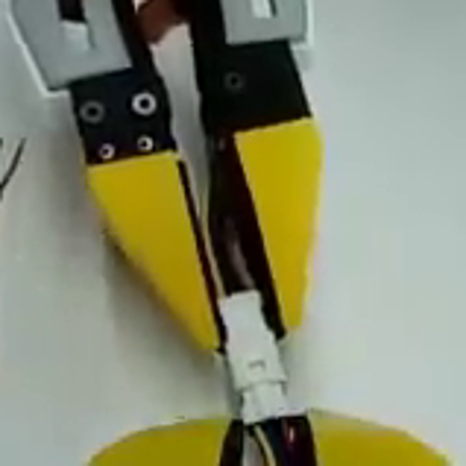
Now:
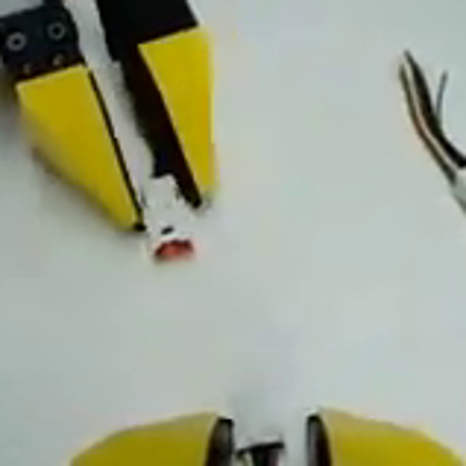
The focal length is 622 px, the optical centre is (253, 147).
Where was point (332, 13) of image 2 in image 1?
hidden
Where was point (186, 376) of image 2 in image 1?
out of view
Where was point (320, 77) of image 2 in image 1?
hidden
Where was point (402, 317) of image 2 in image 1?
out of view
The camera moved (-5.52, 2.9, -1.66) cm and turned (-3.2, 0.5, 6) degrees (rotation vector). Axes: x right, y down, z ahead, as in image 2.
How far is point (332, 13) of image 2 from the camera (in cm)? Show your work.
Match in image 1: hidden, so can't triangulate
Depth by eye: about 26.6 cm
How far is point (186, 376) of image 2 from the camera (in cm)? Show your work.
Match in image 1: out of view, so can't triangulate
Depth by eye: about 13.7 cm
